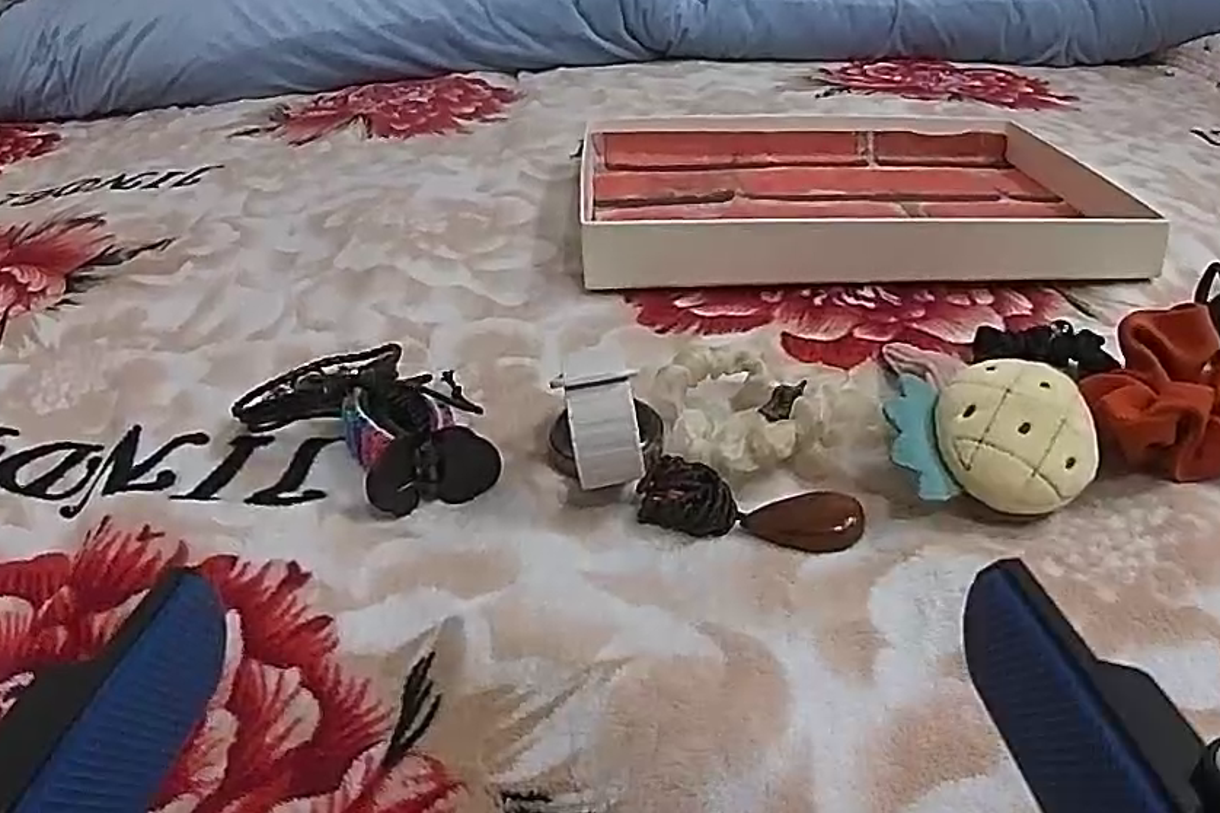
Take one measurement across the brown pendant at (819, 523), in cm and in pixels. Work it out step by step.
True span ≈ 4.1 cm
Opposite edges: (740, 523), (866, 523)
Span in the image = 866 − 740 = 126 px
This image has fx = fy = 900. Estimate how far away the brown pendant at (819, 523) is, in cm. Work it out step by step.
Distance = focal length × true span ÷ span in the image = 900 × 4.1 ÷ 126 = 29.3 cm
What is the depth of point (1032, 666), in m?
0.091
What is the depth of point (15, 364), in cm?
40.7
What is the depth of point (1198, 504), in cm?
24.7
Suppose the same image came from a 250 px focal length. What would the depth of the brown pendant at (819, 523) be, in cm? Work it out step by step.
Distance = focal length × true span ÷ span in the image = 250 × 4.1 ÷ 126 = 8.1 cm
